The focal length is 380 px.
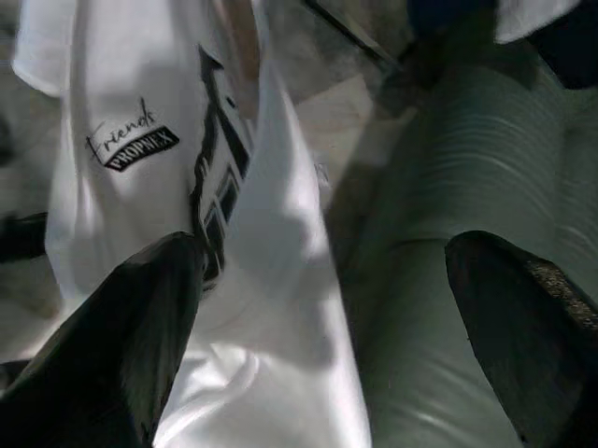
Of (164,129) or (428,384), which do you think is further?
(428,384)

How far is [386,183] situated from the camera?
79.3 cm

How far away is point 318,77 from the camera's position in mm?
941

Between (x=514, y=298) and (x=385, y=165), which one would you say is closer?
(x=514, y=298)

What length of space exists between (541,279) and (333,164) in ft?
2.734

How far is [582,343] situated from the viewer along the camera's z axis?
0.197 feet

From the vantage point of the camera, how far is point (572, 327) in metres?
0.062

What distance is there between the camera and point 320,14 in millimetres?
1008

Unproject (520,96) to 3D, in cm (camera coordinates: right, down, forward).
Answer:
(35.0, -19.5, 59.7)

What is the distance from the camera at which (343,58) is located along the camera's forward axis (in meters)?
0.994

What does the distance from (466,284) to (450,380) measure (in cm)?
36.6

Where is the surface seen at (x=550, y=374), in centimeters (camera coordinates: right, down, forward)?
(4.3, 2.7, 6.4)

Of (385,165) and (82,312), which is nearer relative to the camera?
(82,312)

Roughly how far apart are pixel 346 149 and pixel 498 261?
2.817 ft

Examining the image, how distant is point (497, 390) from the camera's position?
0.082 metres

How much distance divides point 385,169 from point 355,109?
178 mm

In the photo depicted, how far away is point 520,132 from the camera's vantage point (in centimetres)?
56.6

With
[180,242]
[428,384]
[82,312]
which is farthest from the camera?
[428,384]

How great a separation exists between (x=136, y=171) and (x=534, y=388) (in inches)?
10.33

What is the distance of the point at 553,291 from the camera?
0.224 feet

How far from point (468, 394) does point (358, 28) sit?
96.5 cm

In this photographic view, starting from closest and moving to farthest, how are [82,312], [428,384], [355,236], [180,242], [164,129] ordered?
[82,312] < [180,242] < [164,129] < [428,384] < [355,236]

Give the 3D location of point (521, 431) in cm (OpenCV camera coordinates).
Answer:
(4.3, 4.2, 7.4)
